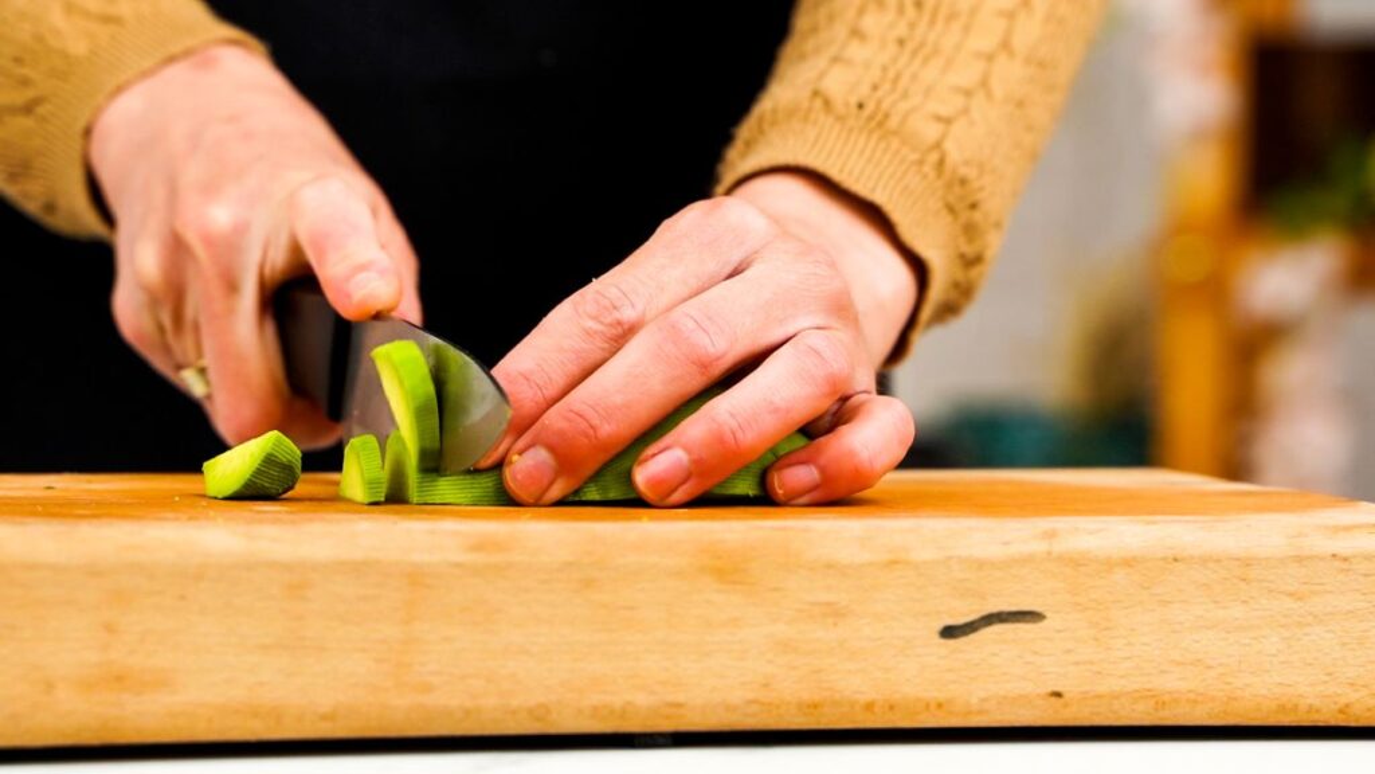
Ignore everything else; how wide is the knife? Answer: 4.1 cm
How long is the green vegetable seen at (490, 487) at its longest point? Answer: 12.3 cm
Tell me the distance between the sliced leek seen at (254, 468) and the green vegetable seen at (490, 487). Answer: 6.9 cm
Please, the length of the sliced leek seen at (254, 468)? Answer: 2.9 cm
